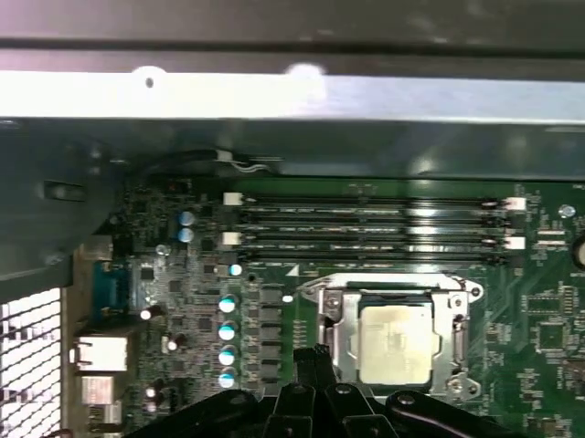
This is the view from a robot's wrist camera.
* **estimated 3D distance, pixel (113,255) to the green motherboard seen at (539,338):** 23.7 cm
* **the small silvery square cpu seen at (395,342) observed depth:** 19.6 cm
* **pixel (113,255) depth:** 17.9 cm
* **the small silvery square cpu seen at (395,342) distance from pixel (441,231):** 6.6 cm
